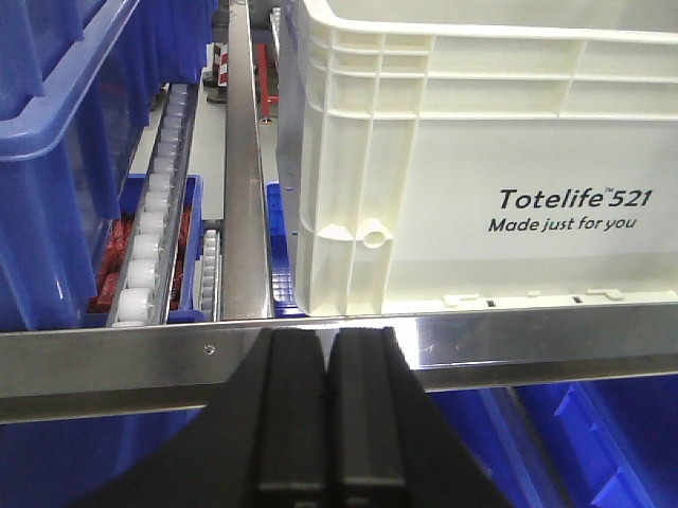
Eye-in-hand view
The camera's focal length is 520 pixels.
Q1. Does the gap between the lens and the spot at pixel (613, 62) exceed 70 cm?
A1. no

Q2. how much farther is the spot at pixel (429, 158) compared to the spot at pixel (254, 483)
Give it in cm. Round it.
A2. 26 cm

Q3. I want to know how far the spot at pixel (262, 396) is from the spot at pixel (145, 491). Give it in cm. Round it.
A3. 3 cm

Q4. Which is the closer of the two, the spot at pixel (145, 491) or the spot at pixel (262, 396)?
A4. the spot at pixel (145, 491)

